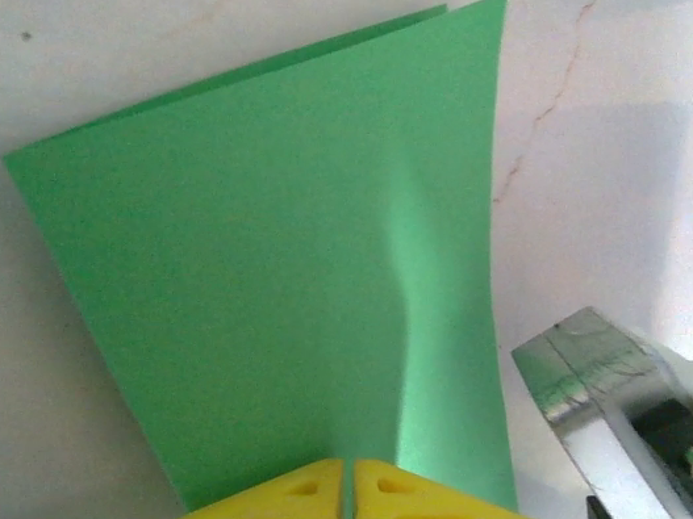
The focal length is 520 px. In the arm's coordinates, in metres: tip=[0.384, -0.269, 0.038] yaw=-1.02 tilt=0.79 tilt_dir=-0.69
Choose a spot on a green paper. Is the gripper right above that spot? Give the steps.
Green paper: pixel (266, 231)
Going straight down, the gripper lands at: (291, 453)
Offset right in the picture ≈ -0.014 m
Offset up in the picture ≈ 0.046 m
Picture right, in the arm's axes = (cos(yaw), sin(yaw)) = (cos(-1.02), sin(-1.02)) = (0.523, -0.852)
Picture up, in the arm's axes = (-sin(yaw), cos(yaw)) = (0.852, 0.523)
Move = offset right × picture right + offset up × picture up = -0.014 × (0.523, -0.852) + 0.046 × (0.852, 0.523) = (0.032, 0.036) m
Target = tip + move = (0.384, -0.269) + (0.032, 0.036) = (0.416, -0.233) m
Distance to move = √(0.032² + 0.036²) = 0.048 m
Lined up (within 0.02 m)? 0.048 ≥ 0.02, so no
